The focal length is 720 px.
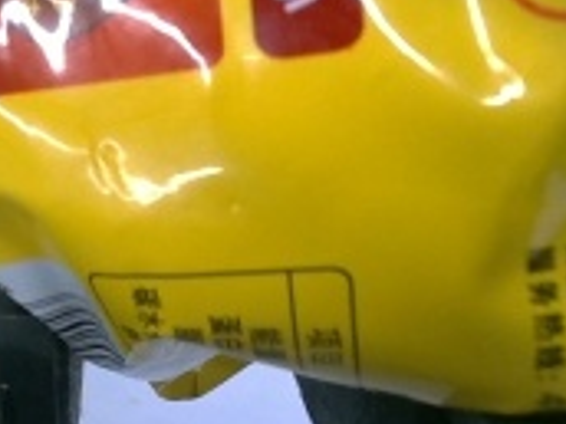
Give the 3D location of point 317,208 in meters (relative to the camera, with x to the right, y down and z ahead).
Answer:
(0.002, 0.000, 0.058)

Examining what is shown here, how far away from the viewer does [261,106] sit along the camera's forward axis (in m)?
0.056

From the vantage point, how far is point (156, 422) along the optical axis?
0.233 metres

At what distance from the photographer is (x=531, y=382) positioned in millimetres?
65

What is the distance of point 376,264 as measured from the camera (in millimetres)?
59

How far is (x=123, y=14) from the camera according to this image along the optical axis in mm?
54

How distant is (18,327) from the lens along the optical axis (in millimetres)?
73

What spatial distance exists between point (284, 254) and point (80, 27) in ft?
0.079

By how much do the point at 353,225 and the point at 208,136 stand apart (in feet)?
0.043

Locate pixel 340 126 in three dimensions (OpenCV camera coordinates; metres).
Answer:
(0.004, -0.006, 0.056)

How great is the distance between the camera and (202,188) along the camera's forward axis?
0.057m

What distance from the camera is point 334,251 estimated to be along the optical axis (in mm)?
59

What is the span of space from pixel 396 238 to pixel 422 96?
0.036 ft

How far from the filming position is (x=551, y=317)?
6.2cm

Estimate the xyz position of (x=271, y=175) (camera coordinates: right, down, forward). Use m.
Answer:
(-0.001, -0.003, 0.057)
